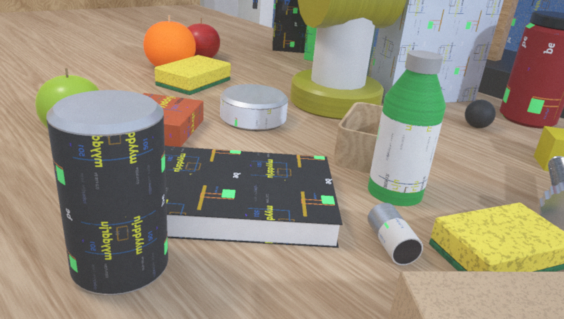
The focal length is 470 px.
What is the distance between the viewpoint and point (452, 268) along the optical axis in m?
0.365

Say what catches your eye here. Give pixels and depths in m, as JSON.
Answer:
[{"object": "can", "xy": [253, 107], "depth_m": 0.554}, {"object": "battery", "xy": [395, 234], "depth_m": 0.359}, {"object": "ball", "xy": [480, 113], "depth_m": 0.622}, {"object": "sponge", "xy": [499, 240], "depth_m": 0.356}]

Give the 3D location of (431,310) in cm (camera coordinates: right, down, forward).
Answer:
(7.2, 7.3, 22.6)

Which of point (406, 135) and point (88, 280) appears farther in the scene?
point (406, 135)

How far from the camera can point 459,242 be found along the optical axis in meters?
0.356

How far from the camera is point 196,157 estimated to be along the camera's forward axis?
44.7 cm

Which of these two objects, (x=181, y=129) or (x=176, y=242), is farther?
(x=181, y=129)

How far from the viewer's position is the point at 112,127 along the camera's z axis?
25.7cm

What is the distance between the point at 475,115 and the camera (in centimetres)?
62.5

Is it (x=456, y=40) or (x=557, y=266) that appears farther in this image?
(x=456, y=40)

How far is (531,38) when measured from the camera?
2.065 feet

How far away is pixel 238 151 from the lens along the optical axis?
46.5 cm

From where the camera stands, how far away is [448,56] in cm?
69.5

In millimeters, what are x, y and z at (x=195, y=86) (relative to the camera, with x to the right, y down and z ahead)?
(-123, -105, 671)

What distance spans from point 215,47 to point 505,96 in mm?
472

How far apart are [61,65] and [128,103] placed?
1.750 feet

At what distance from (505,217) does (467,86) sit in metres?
0.399

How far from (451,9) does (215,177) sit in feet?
1.470
